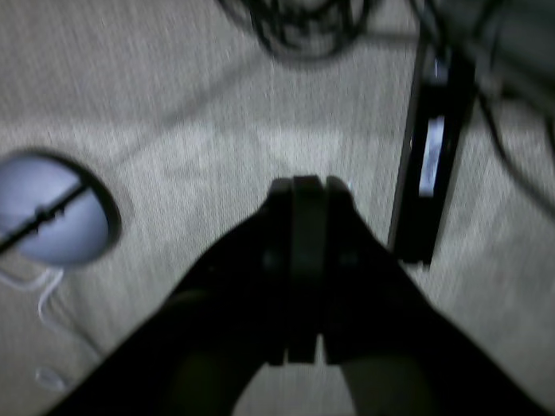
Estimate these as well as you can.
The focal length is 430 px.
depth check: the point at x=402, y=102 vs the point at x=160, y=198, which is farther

The point at x=160, y=198.

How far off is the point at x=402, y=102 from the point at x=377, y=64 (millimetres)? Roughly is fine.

~41 millimeters.

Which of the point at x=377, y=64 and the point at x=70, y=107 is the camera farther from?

The point at x=70, y=107.

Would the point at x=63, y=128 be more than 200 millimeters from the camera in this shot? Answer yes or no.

Yes.

